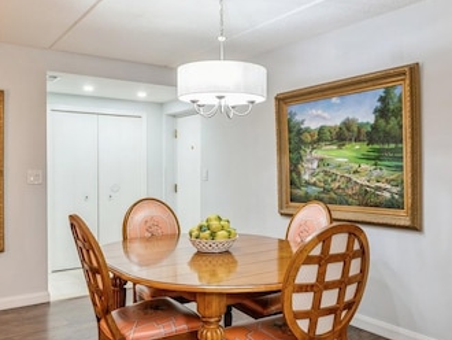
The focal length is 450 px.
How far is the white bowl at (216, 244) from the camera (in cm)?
257.3
